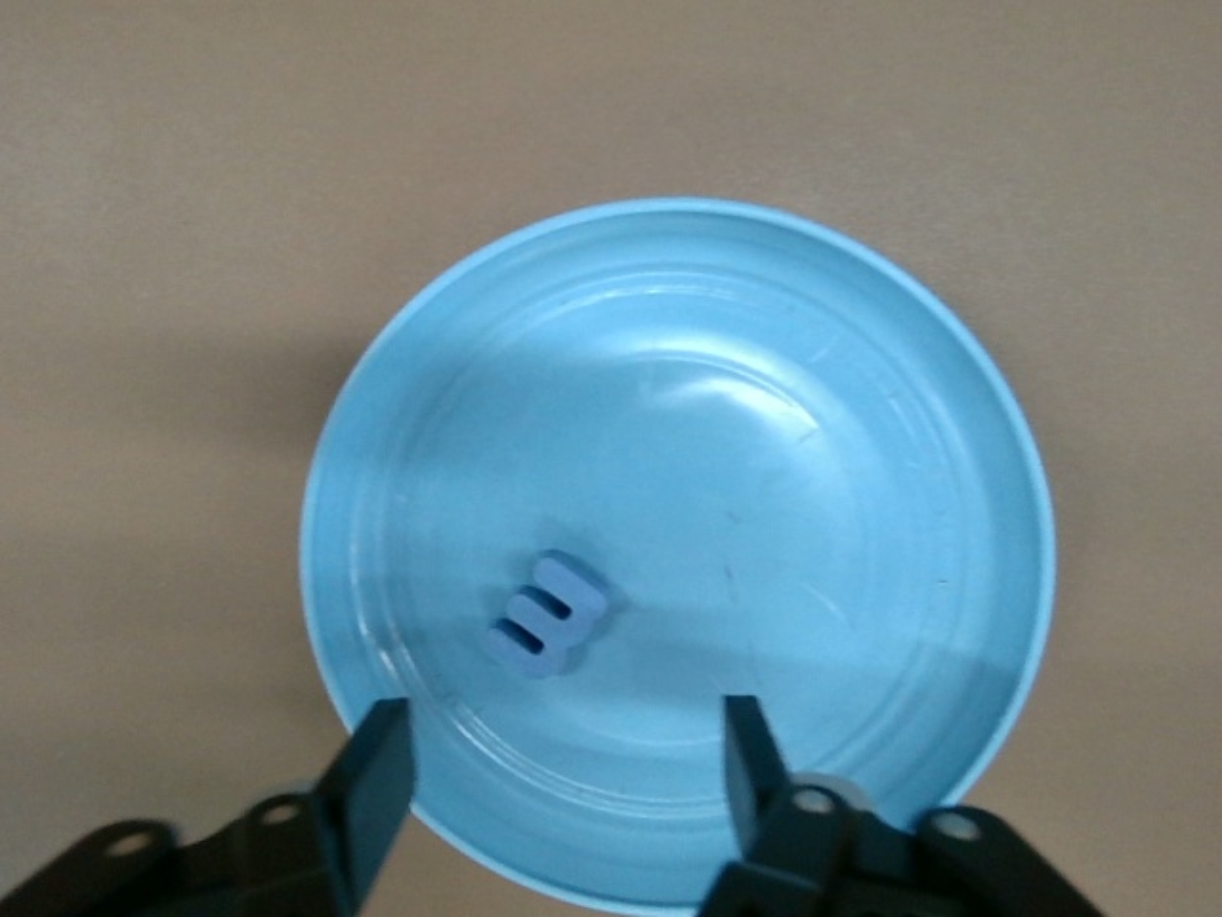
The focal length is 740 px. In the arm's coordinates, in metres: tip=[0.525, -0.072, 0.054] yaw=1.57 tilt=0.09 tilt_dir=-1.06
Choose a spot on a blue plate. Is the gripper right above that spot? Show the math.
Blue plate: at (707, 400)
Going straight down, the gripper lands at: (590, 639)
Gap right in the picture ≈ 0.033 m
Gap up in the picture ≈ 0.069 m
Picture right, in the arm's axes = (cos(yaw), sin(yaw)) = (cos(1.57), sin(1.57)) = (0.001, 1.000)
Picture up, in the arm's axes = (-sin(yaw), cos(yaw)) = (-1.000, 0.001)
Move = gap right × picture right + gap up × picture up = 0.033 × (0.001, 1.000) + 0.069 × (-1.000, 0.001) = (-0.069, 0.033) m
New position = tip + move = (0.525, -0.072) + (-0.069, 0.033) = (0.456, -0.039) m
Distance to move = √((-0.069)² + 0.033²) = 0.076 m
Lined up (within 0.02 m)? 0.076 ≥ 0.02, so no
